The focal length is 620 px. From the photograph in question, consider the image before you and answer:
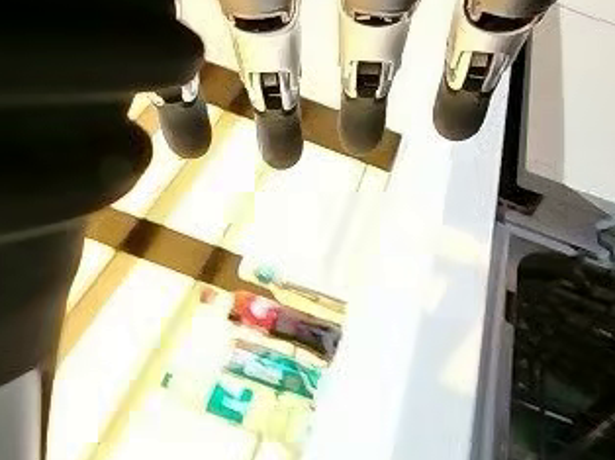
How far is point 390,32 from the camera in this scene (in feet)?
0.489

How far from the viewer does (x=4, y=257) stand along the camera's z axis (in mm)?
60

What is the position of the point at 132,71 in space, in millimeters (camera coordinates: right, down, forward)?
(-17, -15, 62)

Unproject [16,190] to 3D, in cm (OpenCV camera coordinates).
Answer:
(-2.6, -0.3, 5.6)

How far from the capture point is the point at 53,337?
68 mm

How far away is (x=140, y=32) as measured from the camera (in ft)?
0.203

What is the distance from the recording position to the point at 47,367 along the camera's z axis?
0.068 m

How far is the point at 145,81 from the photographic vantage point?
0.064 metres

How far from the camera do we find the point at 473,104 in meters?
0.163

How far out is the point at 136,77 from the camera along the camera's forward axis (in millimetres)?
63

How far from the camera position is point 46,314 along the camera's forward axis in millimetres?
65
